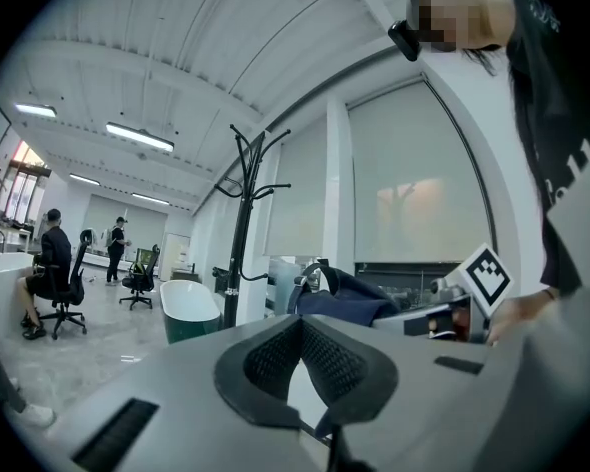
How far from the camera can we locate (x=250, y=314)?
1325mm

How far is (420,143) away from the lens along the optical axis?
27.43 inches

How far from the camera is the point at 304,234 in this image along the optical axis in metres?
1.157

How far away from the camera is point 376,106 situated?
37.94 inches

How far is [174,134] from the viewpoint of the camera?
187.4 cm

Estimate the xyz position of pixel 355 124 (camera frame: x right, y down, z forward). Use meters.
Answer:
(0.520, -0.975, 1.089)

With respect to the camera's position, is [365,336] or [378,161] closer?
[365,336]

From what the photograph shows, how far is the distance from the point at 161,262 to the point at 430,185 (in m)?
5.685

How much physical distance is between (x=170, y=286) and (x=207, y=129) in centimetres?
237.9

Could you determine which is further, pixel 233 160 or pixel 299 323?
pixel 233 160

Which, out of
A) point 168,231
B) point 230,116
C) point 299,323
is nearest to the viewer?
point 299,323

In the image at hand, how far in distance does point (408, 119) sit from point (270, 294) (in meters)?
2.218

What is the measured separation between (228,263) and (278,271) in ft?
3.119

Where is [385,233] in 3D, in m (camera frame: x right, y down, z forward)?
(0.523, -0.016, 0.795)

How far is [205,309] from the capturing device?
143.3cm

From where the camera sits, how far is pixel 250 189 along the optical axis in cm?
62.0

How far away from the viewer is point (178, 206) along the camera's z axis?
3893 mm

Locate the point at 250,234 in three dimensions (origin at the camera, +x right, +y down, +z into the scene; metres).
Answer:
(-0.459, -0.016, 1.525)

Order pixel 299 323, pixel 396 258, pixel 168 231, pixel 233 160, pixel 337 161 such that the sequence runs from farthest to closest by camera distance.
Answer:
pixel 168 231 → pixel 233 160 → pixel 337 161 → pixel 396 258 → pixel 299 323

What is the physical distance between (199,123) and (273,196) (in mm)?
1738

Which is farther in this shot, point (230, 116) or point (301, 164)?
point (230, 116)

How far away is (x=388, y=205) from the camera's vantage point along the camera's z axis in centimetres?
80.9

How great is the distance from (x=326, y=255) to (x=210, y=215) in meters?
3.020
